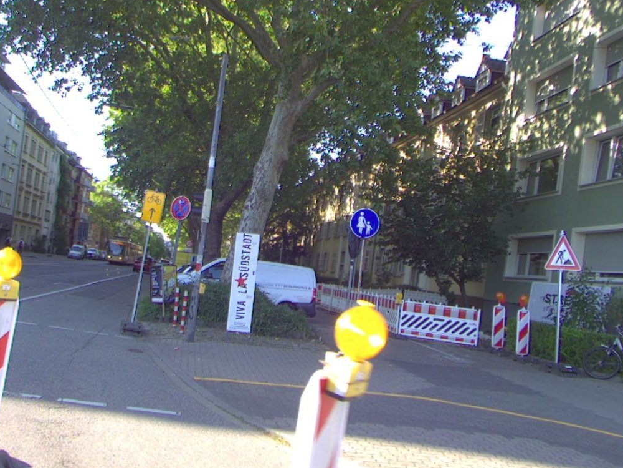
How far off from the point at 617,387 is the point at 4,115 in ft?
202

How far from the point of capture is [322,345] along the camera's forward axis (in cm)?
1487

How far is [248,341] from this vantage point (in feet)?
44.9

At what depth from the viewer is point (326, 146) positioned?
2052 centimetres

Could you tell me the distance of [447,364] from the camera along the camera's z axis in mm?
13724

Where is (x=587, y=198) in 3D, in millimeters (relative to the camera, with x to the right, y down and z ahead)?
(8399, -1014, 20236)

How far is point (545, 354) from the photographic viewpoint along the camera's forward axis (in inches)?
600

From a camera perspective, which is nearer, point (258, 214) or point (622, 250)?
point (258, 214)

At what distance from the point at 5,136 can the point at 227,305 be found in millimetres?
55428

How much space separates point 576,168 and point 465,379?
11.9 meters

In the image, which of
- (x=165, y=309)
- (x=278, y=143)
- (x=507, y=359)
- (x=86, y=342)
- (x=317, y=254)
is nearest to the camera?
(x=86, y=342)

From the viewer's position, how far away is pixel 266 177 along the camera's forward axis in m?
17.0

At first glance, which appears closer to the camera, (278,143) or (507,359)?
(507,359)

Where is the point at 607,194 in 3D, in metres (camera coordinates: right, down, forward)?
(8.57, -1.07, 19.31)

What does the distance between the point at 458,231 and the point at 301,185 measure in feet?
63.5

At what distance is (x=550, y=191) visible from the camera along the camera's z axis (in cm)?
2568

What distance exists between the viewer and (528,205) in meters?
21.6

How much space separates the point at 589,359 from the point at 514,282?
394 inches

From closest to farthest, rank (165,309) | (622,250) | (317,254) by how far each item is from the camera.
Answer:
1. (165,309)
2. (622,250)
3. (317,254)

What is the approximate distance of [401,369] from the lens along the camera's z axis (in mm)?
11826

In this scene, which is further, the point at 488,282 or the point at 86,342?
the point at 488,282

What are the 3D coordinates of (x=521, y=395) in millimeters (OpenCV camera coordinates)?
(3465, 2604, 10642)

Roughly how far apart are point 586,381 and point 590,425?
492 cm
